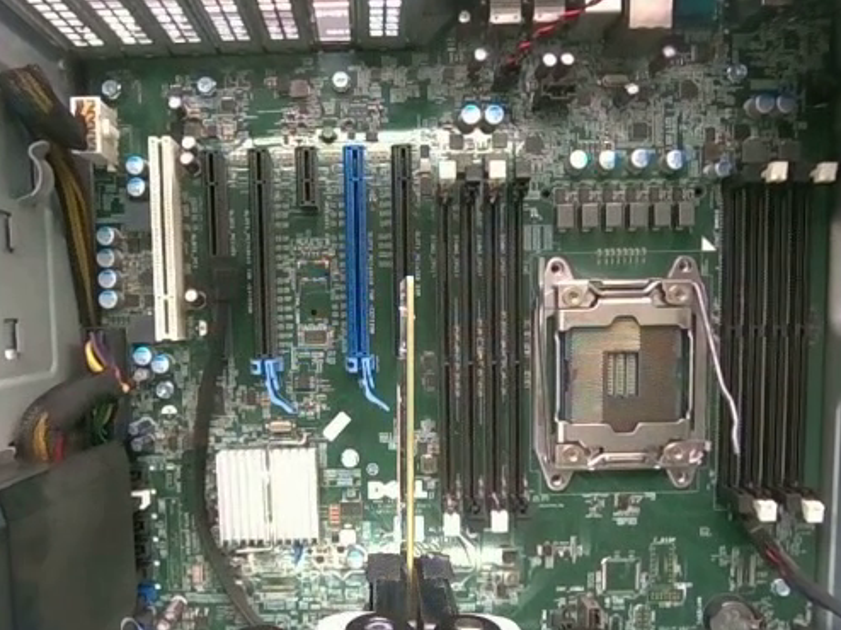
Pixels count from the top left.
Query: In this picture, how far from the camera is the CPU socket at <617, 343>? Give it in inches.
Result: 11.6
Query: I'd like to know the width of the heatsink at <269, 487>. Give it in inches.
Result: 1.7
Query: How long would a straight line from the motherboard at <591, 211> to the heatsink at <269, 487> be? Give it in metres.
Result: 0.185
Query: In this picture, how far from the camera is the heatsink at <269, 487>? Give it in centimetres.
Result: 29.8
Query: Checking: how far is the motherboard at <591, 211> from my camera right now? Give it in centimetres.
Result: 28.9
